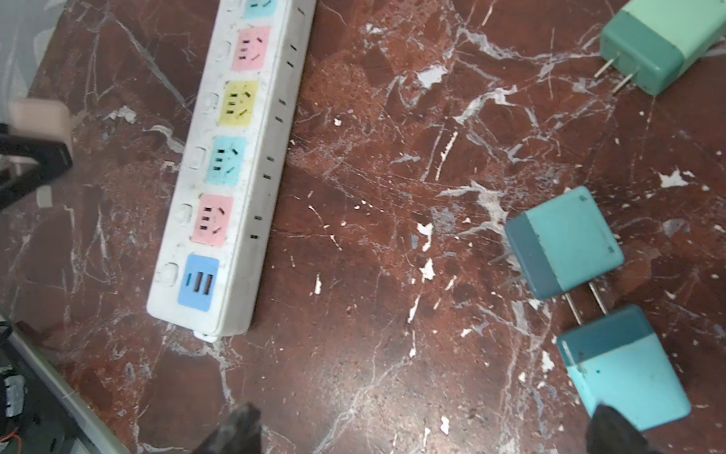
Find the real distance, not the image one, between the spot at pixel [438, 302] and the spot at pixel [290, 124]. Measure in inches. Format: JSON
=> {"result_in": 6.9}
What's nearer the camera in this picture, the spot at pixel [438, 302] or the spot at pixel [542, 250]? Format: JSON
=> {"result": "spot at pixel [542, 250]"}
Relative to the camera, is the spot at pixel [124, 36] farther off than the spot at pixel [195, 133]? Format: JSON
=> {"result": true}
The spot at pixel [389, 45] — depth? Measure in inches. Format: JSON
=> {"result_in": 11.2}
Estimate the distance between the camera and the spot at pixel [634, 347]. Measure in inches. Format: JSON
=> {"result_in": 6.3}
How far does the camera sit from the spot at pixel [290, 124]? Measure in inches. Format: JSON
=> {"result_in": 12.5}
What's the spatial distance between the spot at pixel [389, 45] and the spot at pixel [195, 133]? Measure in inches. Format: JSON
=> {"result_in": 6.5}
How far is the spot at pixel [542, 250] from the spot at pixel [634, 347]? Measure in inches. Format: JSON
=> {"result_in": 2.2}
